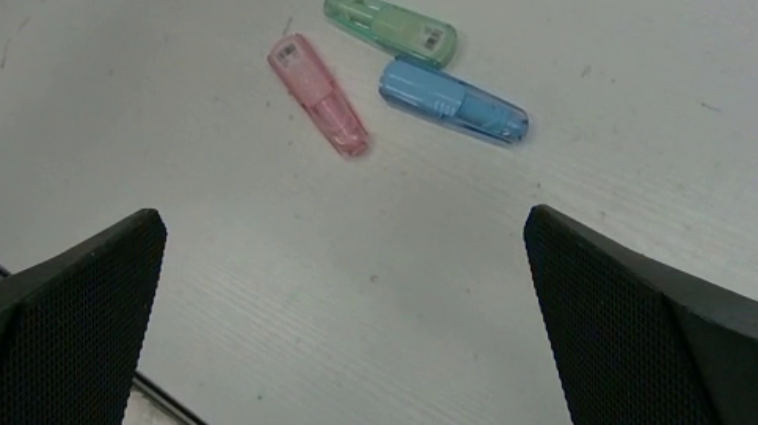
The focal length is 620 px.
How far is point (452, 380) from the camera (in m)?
0.308
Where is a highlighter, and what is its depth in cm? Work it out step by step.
Location: (388, 25)
Opposite edges: (382, 48), (397, 7)
Apparent size = sqrt((397 - 382)^2 + (48 - 7)^2) = 44 px
Real size ≈ 2.5 cm
Depth = focal length * real size / apparent size = 620 * 2.5 / 44 = 35.2 cm
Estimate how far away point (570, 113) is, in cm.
32.7
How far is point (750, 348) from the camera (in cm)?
6.7
